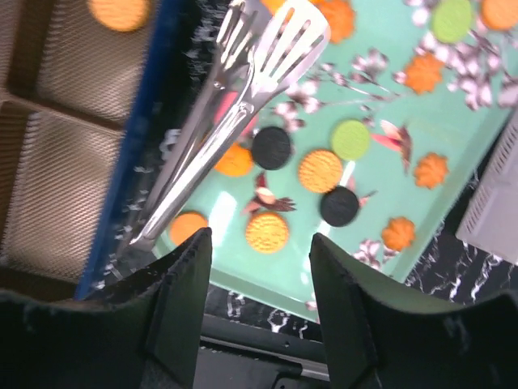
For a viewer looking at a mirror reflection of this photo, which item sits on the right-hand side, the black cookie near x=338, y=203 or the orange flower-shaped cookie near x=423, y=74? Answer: the black cookie
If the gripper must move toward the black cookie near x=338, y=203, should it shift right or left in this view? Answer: right
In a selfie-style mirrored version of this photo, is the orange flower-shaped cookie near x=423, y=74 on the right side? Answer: no
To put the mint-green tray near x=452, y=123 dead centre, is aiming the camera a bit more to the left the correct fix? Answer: no
